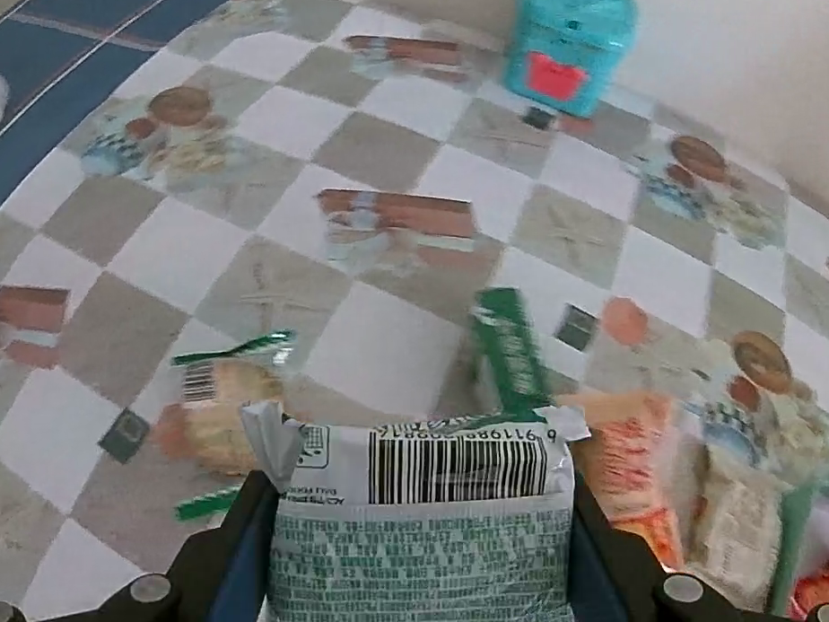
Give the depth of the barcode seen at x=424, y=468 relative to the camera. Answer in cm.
9.8
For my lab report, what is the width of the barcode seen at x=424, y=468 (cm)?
1.2
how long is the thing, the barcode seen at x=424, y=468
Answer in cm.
3.3
